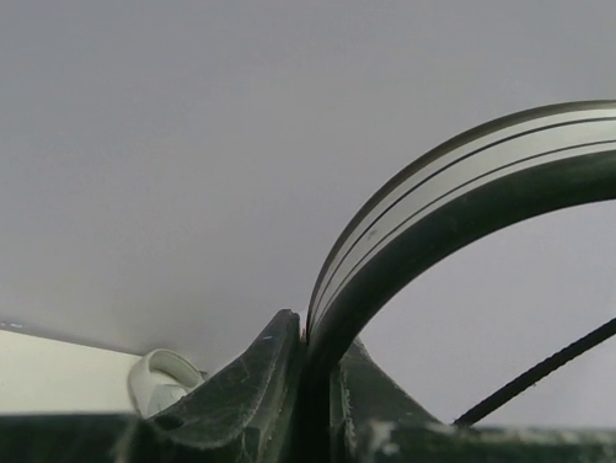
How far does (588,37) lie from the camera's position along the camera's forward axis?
31.23 inches

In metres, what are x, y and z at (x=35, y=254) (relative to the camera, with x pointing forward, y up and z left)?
(0.731, -0.032, 0.366)

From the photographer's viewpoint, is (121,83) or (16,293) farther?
(16,293)

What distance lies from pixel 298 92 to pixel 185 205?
22.7 cm

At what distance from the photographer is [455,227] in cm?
8.7

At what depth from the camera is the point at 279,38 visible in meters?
0.613

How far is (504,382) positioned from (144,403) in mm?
637

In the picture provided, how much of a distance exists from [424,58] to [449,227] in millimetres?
677

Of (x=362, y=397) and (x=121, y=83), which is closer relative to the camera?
(x=362, y=397)

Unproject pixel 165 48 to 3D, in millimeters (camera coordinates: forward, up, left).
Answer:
(573, 190, 148)

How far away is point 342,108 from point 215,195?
8.45 inches

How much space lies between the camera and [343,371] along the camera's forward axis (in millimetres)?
96

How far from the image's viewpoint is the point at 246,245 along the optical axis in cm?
89.3

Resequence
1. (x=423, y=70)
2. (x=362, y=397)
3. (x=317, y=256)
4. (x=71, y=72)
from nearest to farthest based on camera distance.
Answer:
(x=362, y=397)
(x=71, y=72)
(x=423, y=70)
(x=317, y=256)

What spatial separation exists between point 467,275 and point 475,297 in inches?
1.76

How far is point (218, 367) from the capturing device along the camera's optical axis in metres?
1.220

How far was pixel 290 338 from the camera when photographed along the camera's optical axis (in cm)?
11.6

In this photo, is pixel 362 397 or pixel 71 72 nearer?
pixel 362 397

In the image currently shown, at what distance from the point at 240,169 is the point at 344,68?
19.7cm

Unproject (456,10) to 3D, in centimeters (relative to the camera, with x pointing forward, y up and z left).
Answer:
(66.6, 27.4, -18.6)

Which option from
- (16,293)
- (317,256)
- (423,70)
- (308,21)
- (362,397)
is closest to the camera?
(362,397)

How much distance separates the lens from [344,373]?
3.71 inches

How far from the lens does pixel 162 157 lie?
2.233 feet
